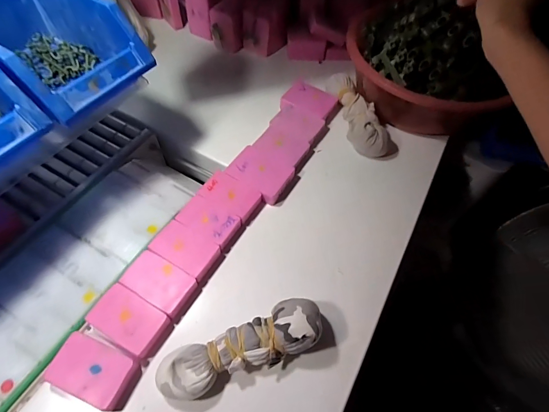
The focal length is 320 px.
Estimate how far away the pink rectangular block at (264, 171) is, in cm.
43.3
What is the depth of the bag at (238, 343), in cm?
30.3
